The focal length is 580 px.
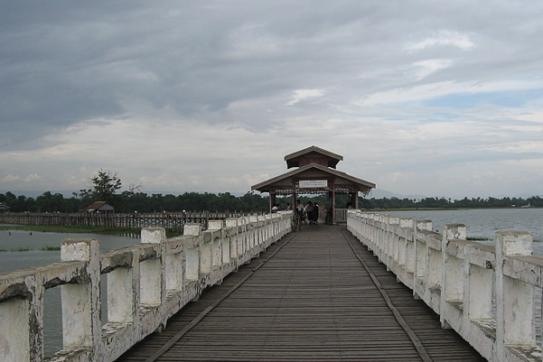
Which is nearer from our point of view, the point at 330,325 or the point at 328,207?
the point at 330,325

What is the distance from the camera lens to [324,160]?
34582 mm

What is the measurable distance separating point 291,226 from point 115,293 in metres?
21.7

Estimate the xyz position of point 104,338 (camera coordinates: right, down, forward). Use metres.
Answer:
(-1.37, 1.30, 4.72)

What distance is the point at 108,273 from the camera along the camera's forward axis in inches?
204

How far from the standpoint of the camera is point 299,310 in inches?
290

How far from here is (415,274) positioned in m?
7.97

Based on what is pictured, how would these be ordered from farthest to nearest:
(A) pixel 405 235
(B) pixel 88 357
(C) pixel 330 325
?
(A) pixel 405 235, (C) pixel 330 325, (B) pixel 88 357

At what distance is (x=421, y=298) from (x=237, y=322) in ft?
8.38

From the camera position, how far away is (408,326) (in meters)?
6.26

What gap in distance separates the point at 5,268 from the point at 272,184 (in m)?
14.0

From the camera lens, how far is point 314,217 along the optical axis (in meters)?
33.8

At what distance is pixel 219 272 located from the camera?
9.62 m

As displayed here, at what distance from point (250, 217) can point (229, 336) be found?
8075mm

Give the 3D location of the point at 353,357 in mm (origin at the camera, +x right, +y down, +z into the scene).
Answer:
(734, 1574, 5095)

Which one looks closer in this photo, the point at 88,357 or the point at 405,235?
the point at 88,357

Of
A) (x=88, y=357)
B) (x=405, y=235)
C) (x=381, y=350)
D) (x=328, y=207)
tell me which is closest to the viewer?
(x=88, y=357)

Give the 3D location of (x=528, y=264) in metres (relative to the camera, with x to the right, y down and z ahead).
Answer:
(1.74, 0.57, 3.85)

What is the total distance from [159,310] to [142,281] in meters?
0.39

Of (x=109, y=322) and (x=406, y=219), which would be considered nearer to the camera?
(x=109, y=322)

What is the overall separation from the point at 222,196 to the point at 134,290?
6585cm

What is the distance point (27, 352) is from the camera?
354 centimetres

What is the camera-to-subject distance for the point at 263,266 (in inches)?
482
